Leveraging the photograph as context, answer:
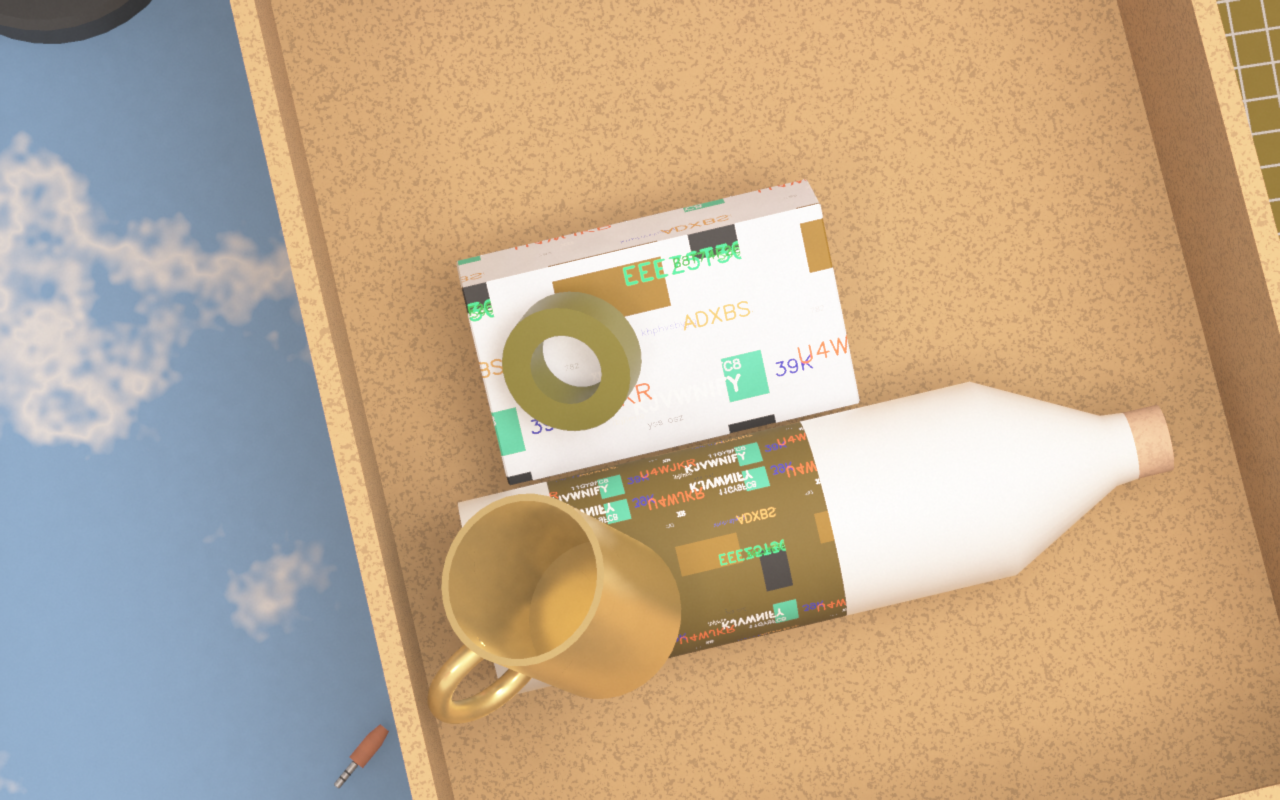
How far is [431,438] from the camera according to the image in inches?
67.94

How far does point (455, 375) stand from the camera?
1.730 meters

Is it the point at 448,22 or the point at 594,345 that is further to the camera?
the point at 448,22

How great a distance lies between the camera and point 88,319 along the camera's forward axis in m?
1.736

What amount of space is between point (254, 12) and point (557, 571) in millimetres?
269

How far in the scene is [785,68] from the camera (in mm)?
1749

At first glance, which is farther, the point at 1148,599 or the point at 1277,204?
the point at 1277,204

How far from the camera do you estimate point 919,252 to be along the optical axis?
1737 mm

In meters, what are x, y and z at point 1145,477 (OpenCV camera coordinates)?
(0.230, 0.035, 1.723)

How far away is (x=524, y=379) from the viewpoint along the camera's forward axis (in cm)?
165.1

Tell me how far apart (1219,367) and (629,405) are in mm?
269

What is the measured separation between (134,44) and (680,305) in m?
0.292

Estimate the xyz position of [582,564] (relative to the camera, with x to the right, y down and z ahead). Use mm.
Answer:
(-25, 70, 1619)

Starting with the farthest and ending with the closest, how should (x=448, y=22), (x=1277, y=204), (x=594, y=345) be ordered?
1. (x=1277, y=204)
2. (x=448, y=22)
3. (x=594, y=345)

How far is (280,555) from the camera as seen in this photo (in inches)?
67.77

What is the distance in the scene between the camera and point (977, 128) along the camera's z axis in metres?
1.745

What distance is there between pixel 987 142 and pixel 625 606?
1.084ft
